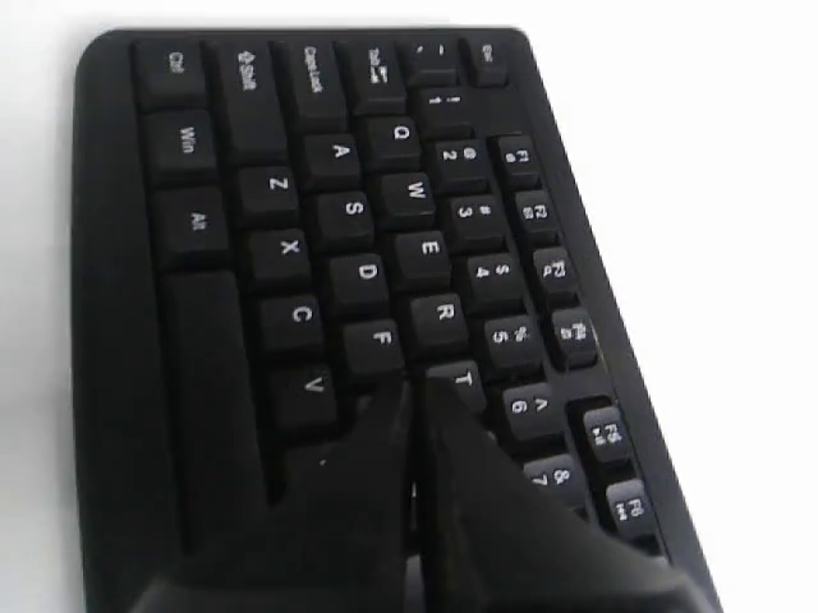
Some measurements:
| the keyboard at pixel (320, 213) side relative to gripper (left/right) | Left |
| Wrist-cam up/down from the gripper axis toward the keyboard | Up |
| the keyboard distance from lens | 17.1 cm |
